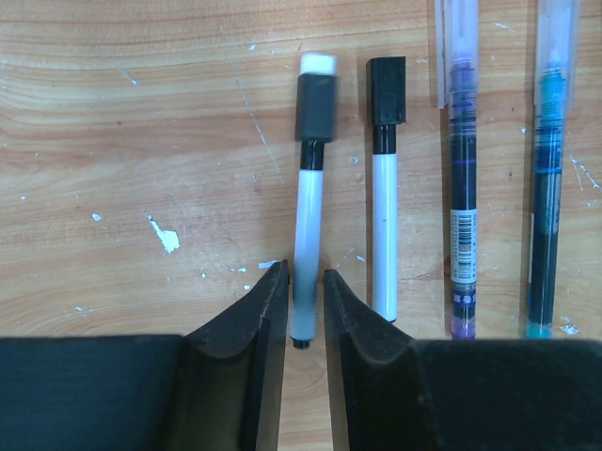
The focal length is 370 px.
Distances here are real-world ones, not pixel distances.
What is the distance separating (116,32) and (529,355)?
158 millimetres

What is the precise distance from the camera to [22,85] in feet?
0.440

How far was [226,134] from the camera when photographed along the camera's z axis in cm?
14.0

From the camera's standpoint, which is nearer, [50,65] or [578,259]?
[50,65]

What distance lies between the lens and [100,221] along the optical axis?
0.145 meters

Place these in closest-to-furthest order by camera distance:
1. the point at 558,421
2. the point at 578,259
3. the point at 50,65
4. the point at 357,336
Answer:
1. the point at 558,421
2. the point at 357,336
3. the point at 50,65
4. the point at 578,259

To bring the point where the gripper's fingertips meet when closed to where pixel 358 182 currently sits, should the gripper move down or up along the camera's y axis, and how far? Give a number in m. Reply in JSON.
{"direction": "up", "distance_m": 0.037}

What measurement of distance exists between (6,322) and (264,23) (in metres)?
0.159

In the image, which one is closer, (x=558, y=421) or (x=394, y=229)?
(x=558, y=421)

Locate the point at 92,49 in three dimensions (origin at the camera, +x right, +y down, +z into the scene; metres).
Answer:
(-0.079, -0.066, 0.133)

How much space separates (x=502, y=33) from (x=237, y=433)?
15.9cm

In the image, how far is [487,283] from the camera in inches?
6.16

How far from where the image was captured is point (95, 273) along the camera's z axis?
5.83 inches

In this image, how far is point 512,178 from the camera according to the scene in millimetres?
148

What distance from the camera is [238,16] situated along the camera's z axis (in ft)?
0.437

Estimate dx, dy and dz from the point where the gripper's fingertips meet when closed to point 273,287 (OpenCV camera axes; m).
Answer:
(-0.010, 0.000, -0.032)

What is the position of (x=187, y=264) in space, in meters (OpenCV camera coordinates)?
(-0.048, 0.014, 0.149)

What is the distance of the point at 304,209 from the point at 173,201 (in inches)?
2.04

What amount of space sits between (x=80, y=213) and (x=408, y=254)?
0.133 metres

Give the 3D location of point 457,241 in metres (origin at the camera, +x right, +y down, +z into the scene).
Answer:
(0.059, 0.005, 0.144)

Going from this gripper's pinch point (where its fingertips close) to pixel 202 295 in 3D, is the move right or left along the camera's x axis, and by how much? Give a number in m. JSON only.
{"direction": "left", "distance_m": 0.042}

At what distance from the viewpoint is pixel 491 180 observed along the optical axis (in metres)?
0.148

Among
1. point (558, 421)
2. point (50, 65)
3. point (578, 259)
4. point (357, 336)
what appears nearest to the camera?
point (558, 421)

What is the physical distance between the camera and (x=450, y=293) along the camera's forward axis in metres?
0.156

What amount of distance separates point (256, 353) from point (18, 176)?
12.6 cm

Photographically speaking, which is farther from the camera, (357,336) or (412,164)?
(412,164)

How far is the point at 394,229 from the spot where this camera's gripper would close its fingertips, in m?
0.040
